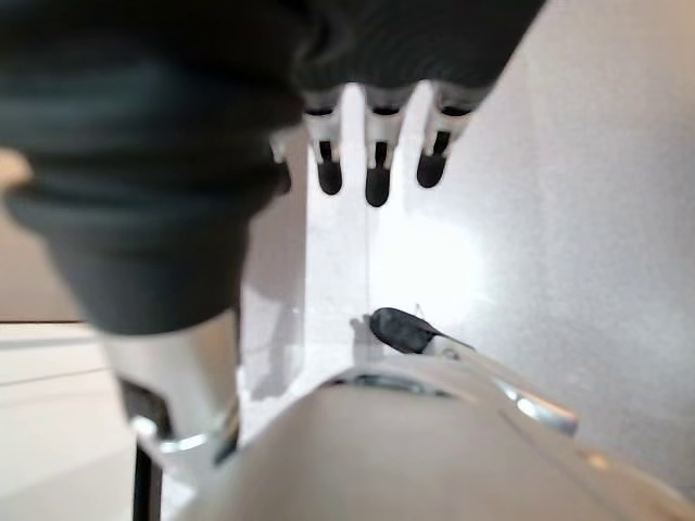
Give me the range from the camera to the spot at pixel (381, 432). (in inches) 5.0 in
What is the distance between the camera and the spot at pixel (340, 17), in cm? 6.1 cm
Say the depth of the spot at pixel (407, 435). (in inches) 5.0 in
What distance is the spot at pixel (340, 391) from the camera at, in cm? 15.2 cm
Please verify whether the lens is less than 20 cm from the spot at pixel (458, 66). Yes
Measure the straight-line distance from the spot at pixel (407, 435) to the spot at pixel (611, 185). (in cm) 73.5 cm
